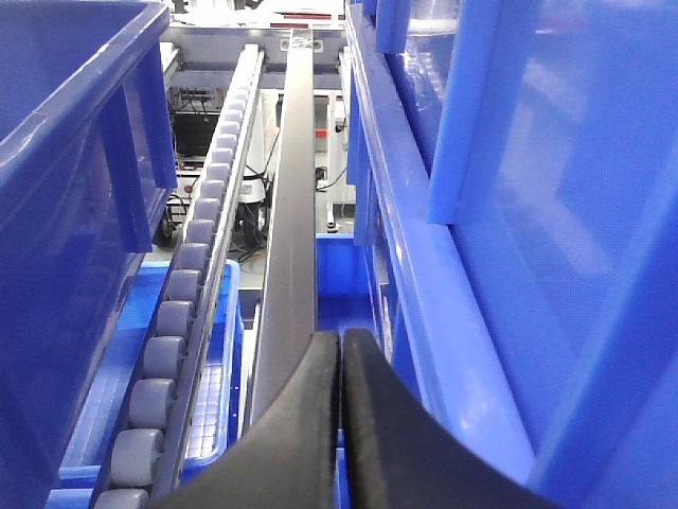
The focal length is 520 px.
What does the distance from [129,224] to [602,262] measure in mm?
333

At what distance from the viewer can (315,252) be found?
0.438 metres

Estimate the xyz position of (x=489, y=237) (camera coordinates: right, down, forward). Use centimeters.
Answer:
(5.9, 0.0, 20.5)

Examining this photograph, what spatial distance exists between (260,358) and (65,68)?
11.65 inches

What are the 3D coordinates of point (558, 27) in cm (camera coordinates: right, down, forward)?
(6.6, -6.3, 15.8)

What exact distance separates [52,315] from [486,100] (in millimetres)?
230

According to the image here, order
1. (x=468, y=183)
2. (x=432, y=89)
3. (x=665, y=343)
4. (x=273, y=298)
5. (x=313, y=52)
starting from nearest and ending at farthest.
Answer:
(x=665, y=343)
(x=468, y=183)
(x=432, y=89)
(x=273, y=298)
(x=313, y=52)

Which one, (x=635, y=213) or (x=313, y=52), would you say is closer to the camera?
(x=635, y=213)

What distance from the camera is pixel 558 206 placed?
16.0 cm

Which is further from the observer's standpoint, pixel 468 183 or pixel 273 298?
pixel 273 298

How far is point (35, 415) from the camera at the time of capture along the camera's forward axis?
24.5 cm

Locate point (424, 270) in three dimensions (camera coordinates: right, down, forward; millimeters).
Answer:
(36, 14, 216)

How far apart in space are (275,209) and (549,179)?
374mm

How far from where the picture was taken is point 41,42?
43.1 centimetres

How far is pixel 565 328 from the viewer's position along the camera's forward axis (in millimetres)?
156

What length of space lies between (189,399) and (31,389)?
0.112 metres

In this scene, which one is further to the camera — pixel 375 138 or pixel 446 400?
pixel 375 138

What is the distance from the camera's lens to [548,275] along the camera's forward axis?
166 mm

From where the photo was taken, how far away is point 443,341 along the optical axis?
0.194m

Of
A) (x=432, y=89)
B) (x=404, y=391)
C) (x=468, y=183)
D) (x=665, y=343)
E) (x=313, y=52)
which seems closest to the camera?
(x=404, y=391)

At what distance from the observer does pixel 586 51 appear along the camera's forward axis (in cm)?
14.3

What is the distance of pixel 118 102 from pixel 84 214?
0.073 metres

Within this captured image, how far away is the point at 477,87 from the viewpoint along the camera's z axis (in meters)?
0.191
